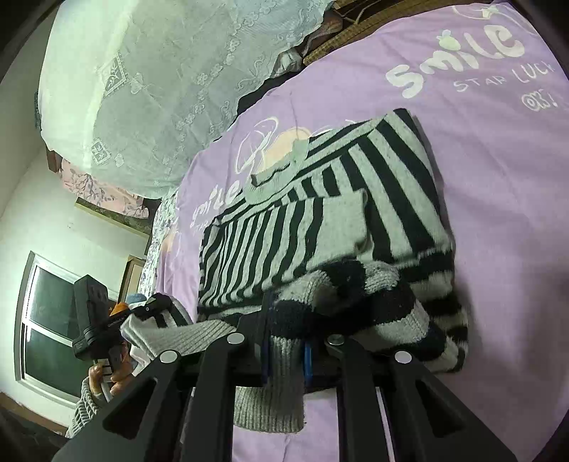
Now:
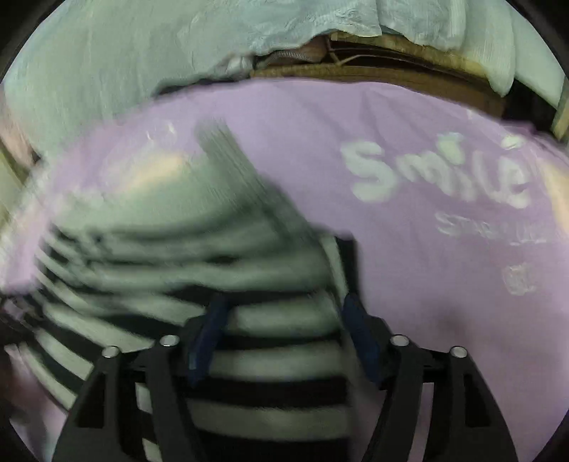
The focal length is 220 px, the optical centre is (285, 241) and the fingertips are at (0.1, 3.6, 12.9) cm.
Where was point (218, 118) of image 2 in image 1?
[300, 97]
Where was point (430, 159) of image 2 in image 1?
[439, 55]
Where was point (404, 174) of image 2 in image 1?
[427, 72]
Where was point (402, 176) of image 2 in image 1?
[426, 74]
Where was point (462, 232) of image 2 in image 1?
[479, 87]
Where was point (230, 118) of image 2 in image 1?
[309, 94]
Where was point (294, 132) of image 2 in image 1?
[354, 82]
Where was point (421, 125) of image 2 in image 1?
[424, 37]
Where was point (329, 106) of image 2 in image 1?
[365, 56]
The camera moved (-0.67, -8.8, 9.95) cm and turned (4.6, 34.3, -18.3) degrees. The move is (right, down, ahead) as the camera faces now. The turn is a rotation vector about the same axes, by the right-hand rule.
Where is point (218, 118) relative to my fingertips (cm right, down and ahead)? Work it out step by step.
In image 1: (300, 97)
Lens distortion: too large to triangulate
Depth ≈ 26.4 cm
Right of the camera ≈ -9.5 cm
Down from the camera ≈ -17.4 cm
From the fingertips = (right, down, depth) - fingertips = (-9.5, -17.4, 26.4) - (0.1, 3.6, 12.9) = (-9.6, -21.0, 13.5) cm
Would the fingertips close on that exact spot? no
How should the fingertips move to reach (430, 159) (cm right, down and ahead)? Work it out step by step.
In image 1: (439, 55)
Lens distortion: too large to triangulate
Depth ≈ 17.7 cm
Right of the camera ≈ 14.8 cm
Down from the camera ≈ -8.5 cm
From the fingertips = (right, down, depth) - fingertips = (14.8, -8.5, 17.7) - (0.1, 3.6, 12.9) = (14.7, -12.1, 4.8) cm
Would the fingertips close on that exact spot? no
